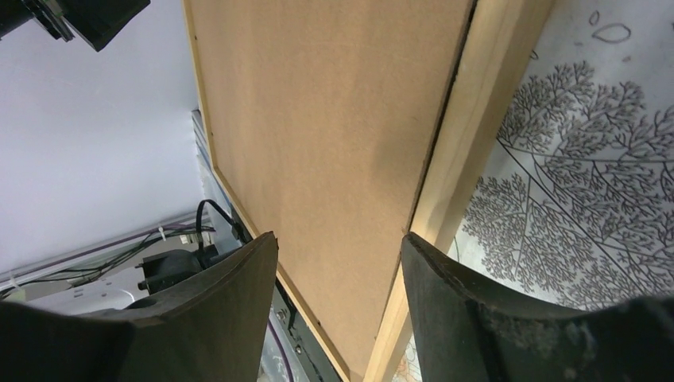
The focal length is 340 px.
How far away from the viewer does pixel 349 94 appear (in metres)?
0.191

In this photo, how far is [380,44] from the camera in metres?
0.160

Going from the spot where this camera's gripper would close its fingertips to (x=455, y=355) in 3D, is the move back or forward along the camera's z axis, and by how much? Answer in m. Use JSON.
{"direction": "back", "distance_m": 0.071}

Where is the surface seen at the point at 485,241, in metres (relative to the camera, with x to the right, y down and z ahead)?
(0.064, 0.020, 0.151)

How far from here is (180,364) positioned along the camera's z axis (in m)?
0.061

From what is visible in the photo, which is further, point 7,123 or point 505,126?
point 7,123

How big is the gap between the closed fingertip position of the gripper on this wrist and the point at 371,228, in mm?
64

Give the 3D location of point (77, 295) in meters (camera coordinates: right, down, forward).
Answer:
(-0.293, 0.112, 0.379)

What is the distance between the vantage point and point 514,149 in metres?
0.126

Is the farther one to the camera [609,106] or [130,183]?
[130,183]

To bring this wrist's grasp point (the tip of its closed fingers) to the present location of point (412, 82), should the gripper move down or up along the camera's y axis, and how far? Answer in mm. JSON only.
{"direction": "up", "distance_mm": 67}

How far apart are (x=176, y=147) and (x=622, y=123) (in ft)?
2.265

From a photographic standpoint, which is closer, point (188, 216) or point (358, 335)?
point (358, 335)

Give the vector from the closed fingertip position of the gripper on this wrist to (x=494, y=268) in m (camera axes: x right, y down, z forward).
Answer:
(0.069, 0.014, 0.002)

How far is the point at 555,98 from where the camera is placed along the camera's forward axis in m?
0.109

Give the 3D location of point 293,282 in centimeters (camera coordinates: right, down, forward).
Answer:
(-5.1, 9.6, 38.0)

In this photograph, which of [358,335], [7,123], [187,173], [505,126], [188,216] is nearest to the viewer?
[505,126]

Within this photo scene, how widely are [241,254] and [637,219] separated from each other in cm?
12.1

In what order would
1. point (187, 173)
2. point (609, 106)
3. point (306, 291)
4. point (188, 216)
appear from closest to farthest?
point (609, 106), point (306, 291), point (187, 173), point (188, 216)

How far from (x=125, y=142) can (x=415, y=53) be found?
606mm

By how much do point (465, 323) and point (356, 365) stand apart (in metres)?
0.259

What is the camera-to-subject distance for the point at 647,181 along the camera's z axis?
96mm

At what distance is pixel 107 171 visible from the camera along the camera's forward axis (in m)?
0.613

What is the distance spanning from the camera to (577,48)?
0.100m

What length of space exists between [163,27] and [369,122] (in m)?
0.457

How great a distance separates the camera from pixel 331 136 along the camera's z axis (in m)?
0.221

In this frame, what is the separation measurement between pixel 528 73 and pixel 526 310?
0.086m
